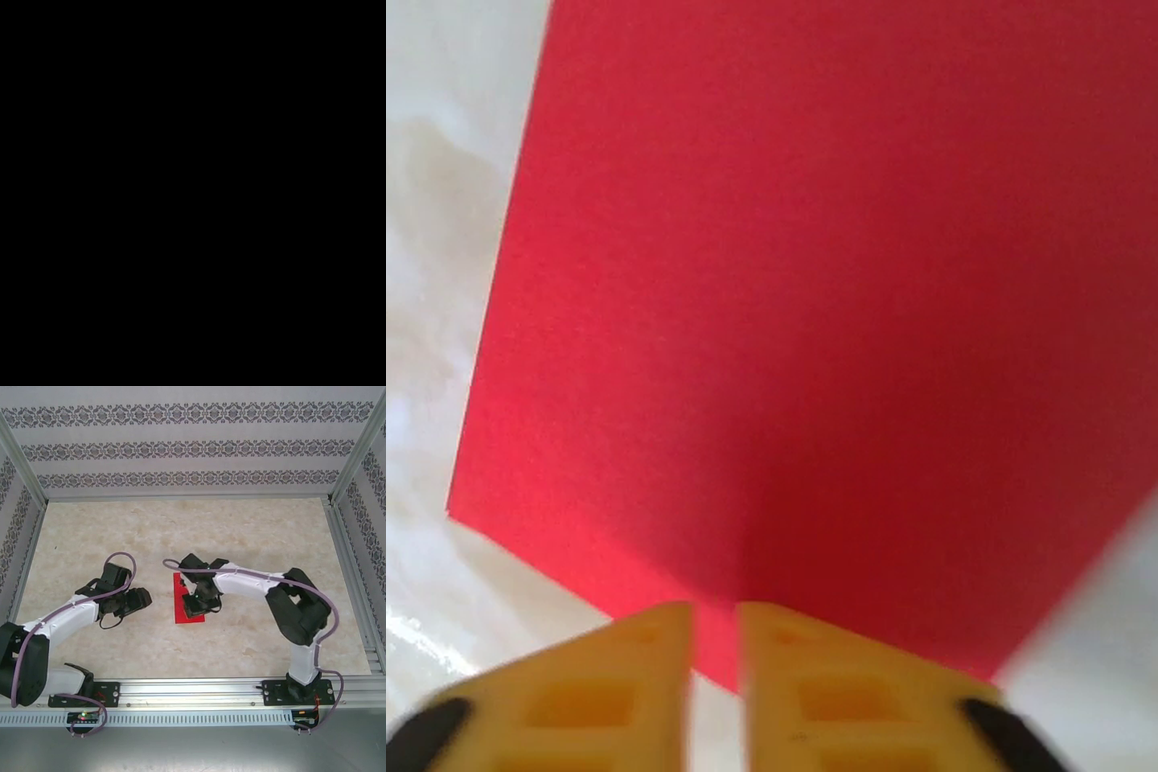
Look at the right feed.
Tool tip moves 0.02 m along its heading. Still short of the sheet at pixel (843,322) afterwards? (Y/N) N
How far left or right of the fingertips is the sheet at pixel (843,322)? Approximately 16 mm to the right.
